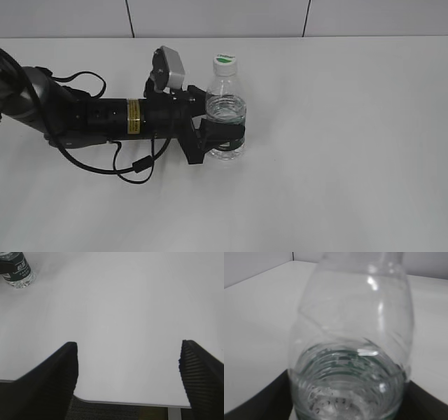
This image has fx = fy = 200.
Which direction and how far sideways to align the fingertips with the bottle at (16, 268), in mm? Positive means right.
-218
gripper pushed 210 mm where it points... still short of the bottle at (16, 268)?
yes
